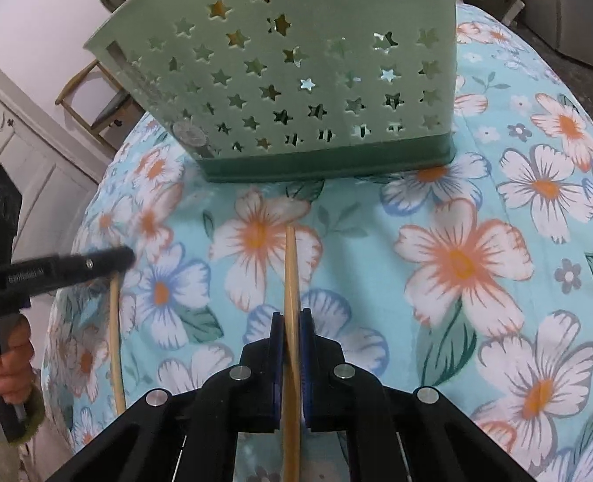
From where the camera stands, is the green basket at (292, 87) or the wooden chair at (112, 107) closer? Answer in JSON.
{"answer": "green basket"}
Say the depth of pixel (215, 268). (Unit: mm) Answer in JSON.
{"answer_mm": 150}
I'd like to know the distance between the wooden chair at (112, 107) and the green basket at (292, 87). (Unit: mm) Answer in JSON.
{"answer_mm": 1387}
Depth ordering question: pixel (359, 233) in front of pixel (300, 156) relative to the camera? Answer in JSON.
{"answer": true}
Tell me the distance from the viewpoint to pixel (455, 173). (Unit: mm) Answer in JSON.
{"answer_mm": 126}
Check: pixel (95, 399) nearer than 60 mm to camera? Answer in JSON.
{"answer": false}
Distance between pixel (300, 156) and pixel (66, 238) please
(Unit: mm) Answer in JSON.
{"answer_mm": 1824}
What's the z-distance of pixel (66, 238) from the camera in mm? Answer in JSON.
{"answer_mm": 1257}
